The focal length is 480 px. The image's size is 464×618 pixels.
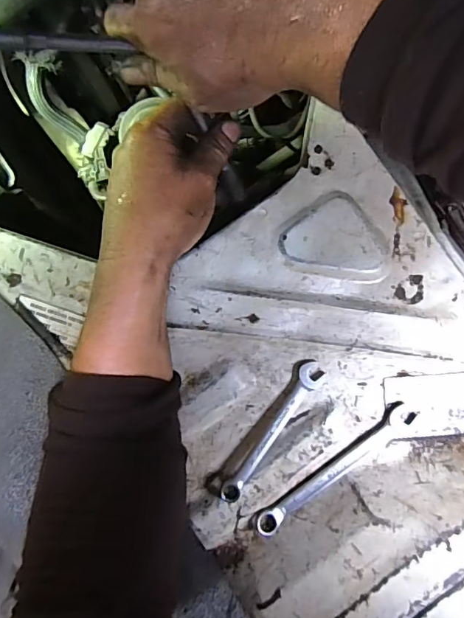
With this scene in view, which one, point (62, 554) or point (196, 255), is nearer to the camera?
point (62, 554)

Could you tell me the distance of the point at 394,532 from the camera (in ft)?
1.246

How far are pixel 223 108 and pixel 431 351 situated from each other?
261 millimetres

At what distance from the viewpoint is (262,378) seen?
40.3 cm

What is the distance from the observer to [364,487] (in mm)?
400

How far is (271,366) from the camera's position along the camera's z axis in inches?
15.92

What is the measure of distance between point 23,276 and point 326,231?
0.241m

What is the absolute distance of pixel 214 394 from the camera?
1.287 ft

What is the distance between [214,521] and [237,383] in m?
0.109

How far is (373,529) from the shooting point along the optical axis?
1.257 feet

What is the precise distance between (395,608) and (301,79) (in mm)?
377

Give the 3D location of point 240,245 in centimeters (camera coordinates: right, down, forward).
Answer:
(0.7, -5.1, 37.8)

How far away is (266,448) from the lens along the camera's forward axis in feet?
1.304

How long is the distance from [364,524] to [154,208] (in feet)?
0.947

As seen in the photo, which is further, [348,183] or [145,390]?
[348,183]

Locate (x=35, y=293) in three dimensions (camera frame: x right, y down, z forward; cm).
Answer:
(-15.1, -1.3, 37.6)

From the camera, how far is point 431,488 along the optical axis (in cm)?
39.3

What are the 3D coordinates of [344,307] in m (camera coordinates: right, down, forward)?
(0.094, -0.002, 0.400)

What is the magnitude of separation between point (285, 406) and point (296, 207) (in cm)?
16.3

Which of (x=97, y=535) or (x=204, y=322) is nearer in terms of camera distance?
(x=97, y=535)

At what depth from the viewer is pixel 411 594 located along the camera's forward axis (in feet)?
1.228
